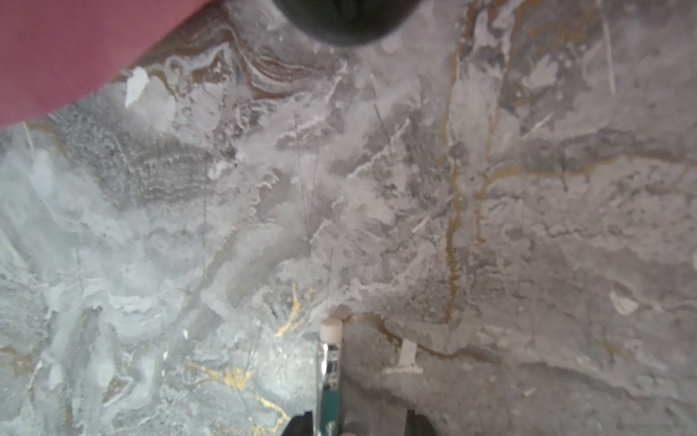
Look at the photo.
the point at <490, 39> observed depth: 8.9cm
the point at <457, 281> range from camera: 9.4cm
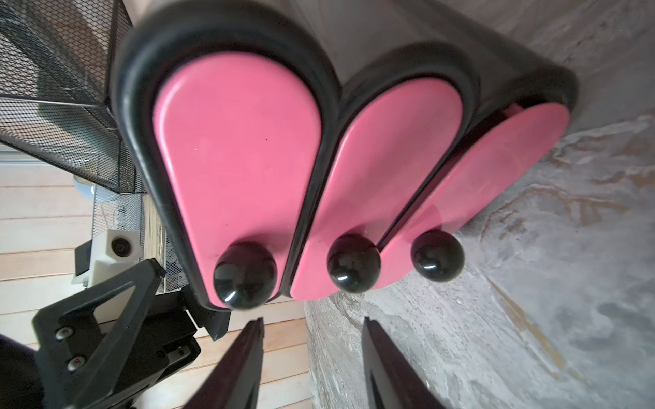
the point at <378, 123> observed depth: 7.8cm
the point at <83, 343> range from camera: 14.1cm
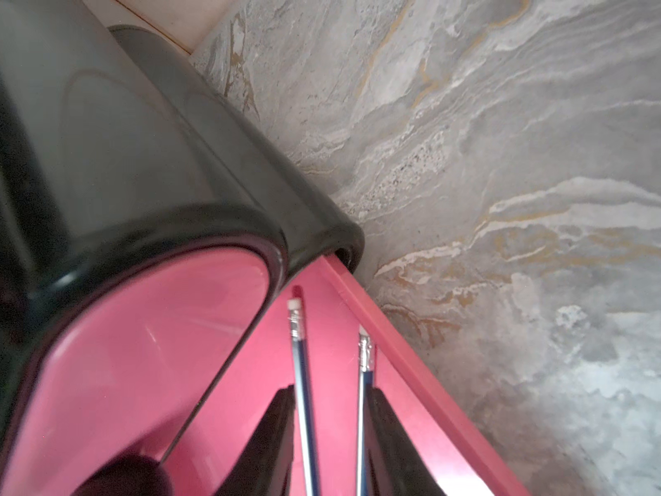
the point at <218, 368> observed depth: 9.8cm
the point at <453, 286> range from camera: 12.5cm
